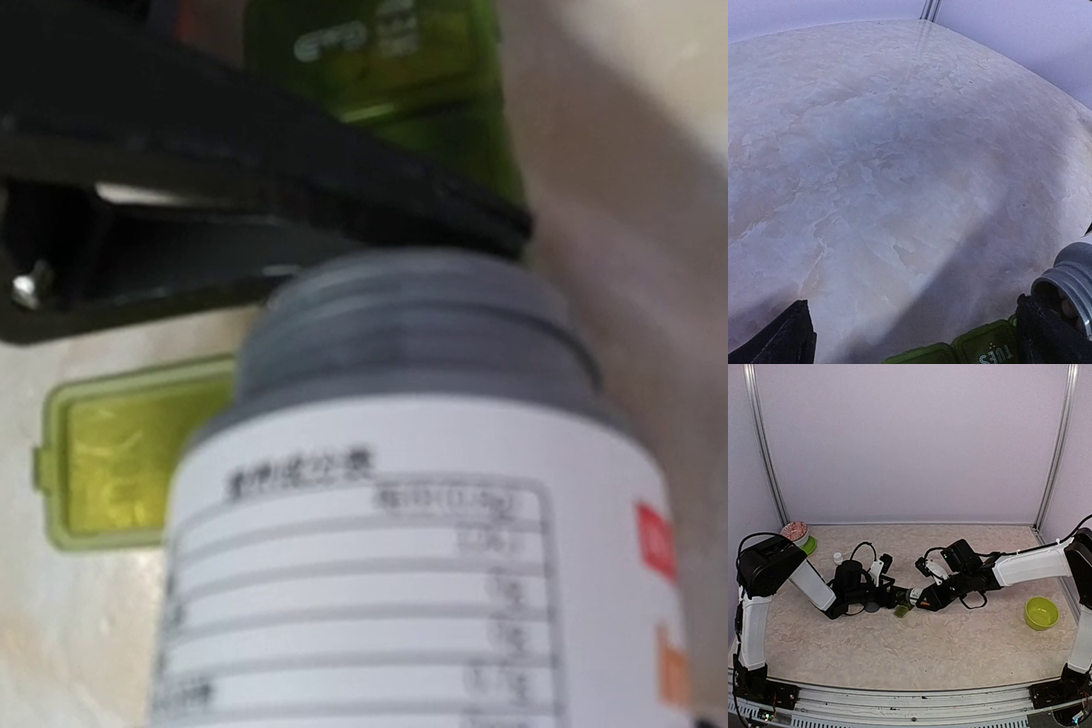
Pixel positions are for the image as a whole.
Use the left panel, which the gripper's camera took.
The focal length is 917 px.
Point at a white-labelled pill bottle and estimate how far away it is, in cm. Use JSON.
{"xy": [408, 529], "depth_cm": 6.6}
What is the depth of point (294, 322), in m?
0.090
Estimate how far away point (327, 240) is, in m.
0.118
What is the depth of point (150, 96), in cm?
8.9
